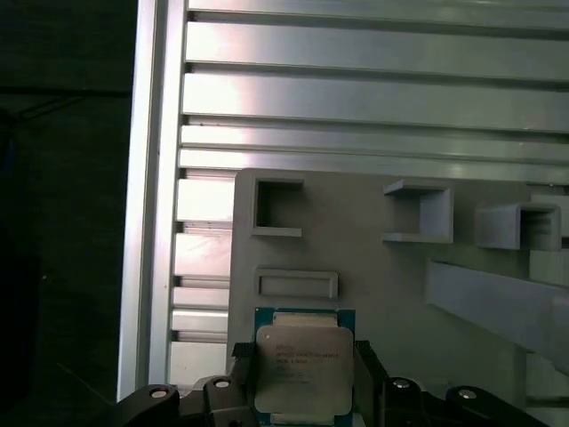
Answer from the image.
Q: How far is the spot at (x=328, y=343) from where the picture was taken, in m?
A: 0.152 meters
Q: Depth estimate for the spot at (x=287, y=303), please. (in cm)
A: 24.8 centimeters
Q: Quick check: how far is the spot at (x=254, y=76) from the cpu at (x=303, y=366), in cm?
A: 20.6 centimeters
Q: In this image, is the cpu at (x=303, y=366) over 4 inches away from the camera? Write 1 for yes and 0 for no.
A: 1
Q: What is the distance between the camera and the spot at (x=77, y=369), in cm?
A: 107.2 centimeters
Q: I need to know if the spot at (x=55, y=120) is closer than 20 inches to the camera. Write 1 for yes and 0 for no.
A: 0
